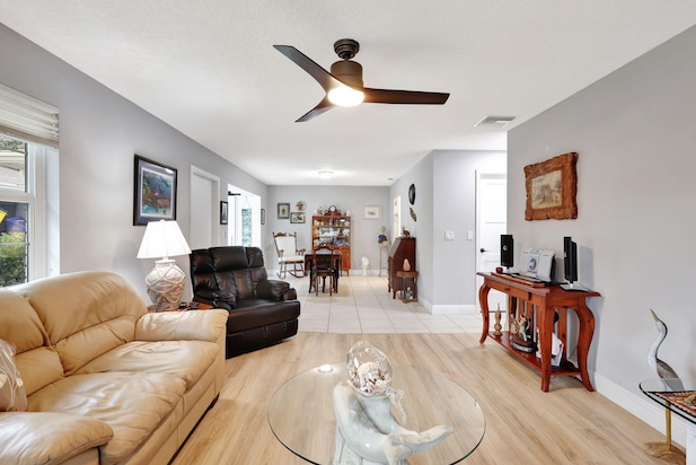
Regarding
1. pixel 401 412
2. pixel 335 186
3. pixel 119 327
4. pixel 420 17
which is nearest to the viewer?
pixel 401 412

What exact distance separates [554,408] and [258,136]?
385 cm

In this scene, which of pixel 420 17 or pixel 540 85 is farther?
pixel 540 85

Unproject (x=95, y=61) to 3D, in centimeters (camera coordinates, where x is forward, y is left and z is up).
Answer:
(218, 170, 115)

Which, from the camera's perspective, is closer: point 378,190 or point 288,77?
point 288,77

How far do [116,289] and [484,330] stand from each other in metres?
3.35

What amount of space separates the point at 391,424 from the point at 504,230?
408 cm

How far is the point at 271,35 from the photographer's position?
1873mm

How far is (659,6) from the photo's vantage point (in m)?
1.63

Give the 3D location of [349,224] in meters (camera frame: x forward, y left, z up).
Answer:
(8.59, -0.03, 0.23)

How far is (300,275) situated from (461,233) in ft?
14.8

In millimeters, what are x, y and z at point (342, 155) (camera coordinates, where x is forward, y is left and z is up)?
(4970, 86, 1177)

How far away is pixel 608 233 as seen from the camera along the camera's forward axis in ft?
7.90

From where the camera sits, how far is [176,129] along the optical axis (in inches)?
146

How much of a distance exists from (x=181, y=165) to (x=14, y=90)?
2018mm

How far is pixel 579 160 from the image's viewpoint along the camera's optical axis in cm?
267

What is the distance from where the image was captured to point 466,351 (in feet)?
11.0

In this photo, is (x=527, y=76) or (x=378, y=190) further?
(x=378, y=190)

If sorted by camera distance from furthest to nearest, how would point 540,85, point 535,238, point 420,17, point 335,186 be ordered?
point 335,186, point 535,238, point 540,85, point 420,17

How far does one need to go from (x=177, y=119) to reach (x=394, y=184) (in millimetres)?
5520

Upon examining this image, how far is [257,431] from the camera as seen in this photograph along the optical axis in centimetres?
200

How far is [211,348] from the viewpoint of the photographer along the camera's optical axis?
2.13 metres

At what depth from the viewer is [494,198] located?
15.5 feet
